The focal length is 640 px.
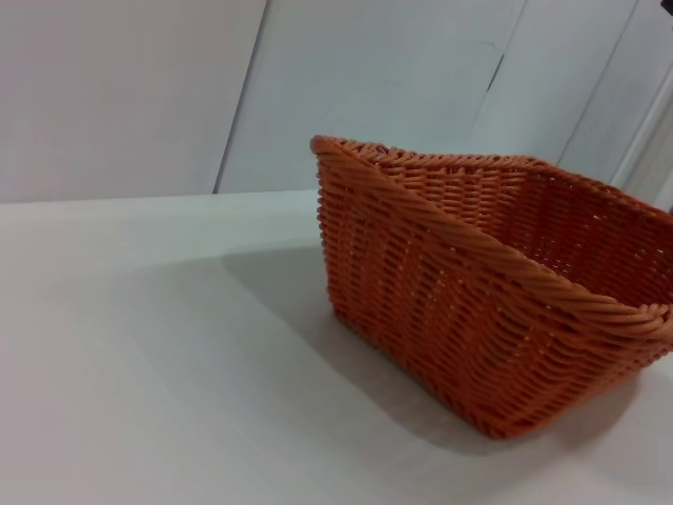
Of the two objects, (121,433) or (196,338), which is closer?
(121,433)

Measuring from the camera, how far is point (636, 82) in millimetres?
1068

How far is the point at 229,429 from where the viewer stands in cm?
31.3

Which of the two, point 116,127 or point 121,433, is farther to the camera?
point 116,127

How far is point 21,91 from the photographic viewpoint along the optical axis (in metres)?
0.411

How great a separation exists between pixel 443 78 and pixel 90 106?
0.395 metres

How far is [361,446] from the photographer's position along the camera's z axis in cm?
33.4

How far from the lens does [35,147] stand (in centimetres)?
43.8

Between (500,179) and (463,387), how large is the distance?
247 mm

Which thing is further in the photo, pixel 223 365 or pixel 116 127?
pixel 116 127

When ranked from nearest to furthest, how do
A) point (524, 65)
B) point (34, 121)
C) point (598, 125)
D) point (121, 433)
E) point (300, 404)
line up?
point (121, 433) → point (300, 404) → point (34, 121) → point (524, 65) → point (598, 125)

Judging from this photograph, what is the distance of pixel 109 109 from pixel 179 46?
6.8 cm

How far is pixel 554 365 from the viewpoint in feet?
1.035

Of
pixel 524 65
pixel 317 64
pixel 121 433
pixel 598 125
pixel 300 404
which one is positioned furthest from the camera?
pixel 598 125

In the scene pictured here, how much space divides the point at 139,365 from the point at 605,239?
39.6 centimetres

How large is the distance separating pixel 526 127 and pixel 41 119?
65.7 cm

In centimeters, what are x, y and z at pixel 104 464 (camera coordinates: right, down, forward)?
(-9.4, 8.8, 27.1)

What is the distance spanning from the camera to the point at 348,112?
0.628 meters

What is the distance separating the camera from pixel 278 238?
53.7cm

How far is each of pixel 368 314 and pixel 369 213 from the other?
0.075 meters

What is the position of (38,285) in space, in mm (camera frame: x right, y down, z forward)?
(-166, 17, 369)

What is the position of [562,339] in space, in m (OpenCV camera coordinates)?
(0.108, 0.039, 0.301)

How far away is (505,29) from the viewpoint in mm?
731
